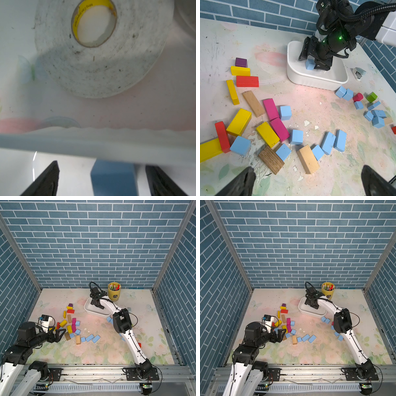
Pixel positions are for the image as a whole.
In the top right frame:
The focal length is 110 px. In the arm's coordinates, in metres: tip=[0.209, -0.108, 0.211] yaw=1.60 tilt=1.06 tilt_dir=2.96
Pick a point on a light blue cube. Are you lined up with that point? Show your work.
Light blue cube: pixel (310, 64)
Going straight down, the gripper lands at: (277, 173)
Offset right in the image ≈ 0.072 m
Offset up in the image ≈ 0.340 m
Image right, in the arm's axes = (cos(yaw), sin(yaw)) = (cos(1.60), sin(1.60)) = (-0.029, 1.000)
Image up, in the arm's axes = (-sin(yaw), cos(yaw)) = (-1.000, -0.029)
Move = offset right · image right + offset up · image up = 0.072 · (-0.029, 1.000) + 0.340 · (-1.000, -0.029) = (-0.342, 0.062) m
Target = tip + move = (0.209, -0.108) + (-0.342, 0.062) = (-0.133, -0.046) m
Distance to move = √((-0.342)² + 0.062²) = 0.348 m
Lined up (within 0.02 m)? 0.348 ≥ 0.02, so no
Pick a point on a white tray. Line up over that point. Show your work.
White tray: pixel (316, 81)
Going straight down, the gripper lands at: (277, 173)
Offset right in the image ≈ 0.095 m
Offset up in the image ≈ 0.260 m
Image right, in the arm's axes = (cos(yaw), sin(yaw)) = (cos(1.60), sin(1.60)) = (-0.029, 1.000)
Image up, in the arm's axes = (-sin(yaw), cos(yaw)) = (-1.000, -0.029)
Move = offset right · image right + offset up · image up = 0.095 · (-0.029, 1.000) + 0.260 · (-1.000, -0.029) = (-0.263, 0.087) m
Target = tip + move = (0.209, -0.108) + (-0.263, 0.087) = (-0.054, -0.021) m
Distance to move = √((-0.263)² + 0.087²) = 0.277 m
Lined up to begin with (within 0.02 m)? 0.277 ≥ 0.02, so no
